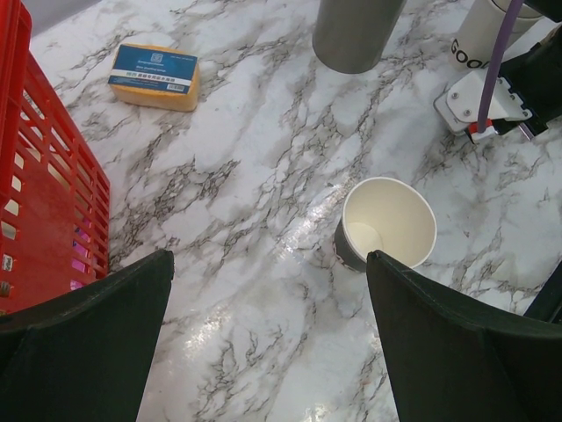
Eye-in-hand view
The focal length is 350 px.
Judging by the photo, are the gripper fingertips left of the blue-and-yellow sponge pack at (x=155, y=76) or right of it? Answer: right
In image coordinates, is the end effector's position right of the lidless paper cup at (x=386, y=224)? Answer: no
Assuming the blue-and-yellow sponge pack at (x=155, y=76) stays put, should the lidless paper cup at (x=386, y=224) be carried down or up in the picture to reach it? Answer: up
